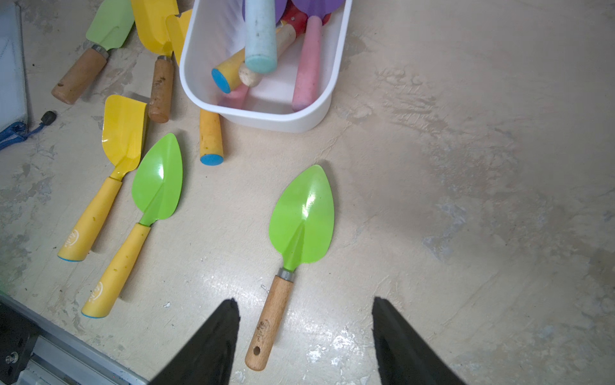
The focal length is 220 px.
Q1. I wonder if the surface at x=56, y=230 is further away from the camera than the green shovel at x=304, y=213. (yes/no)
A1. Yes

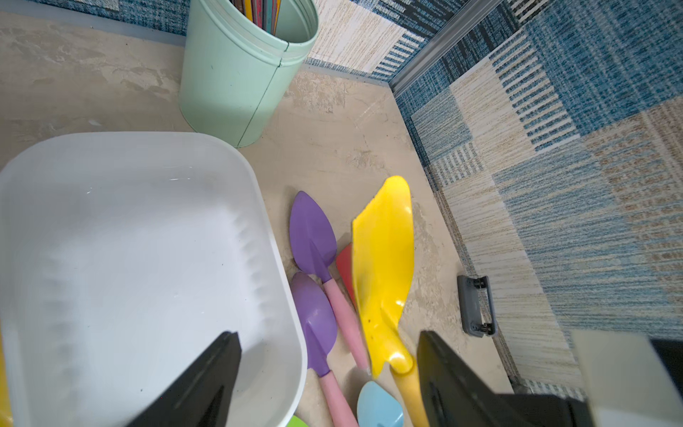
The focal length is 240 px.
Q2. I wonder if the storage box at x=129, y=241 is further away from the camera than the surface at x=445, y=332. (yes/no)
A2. No

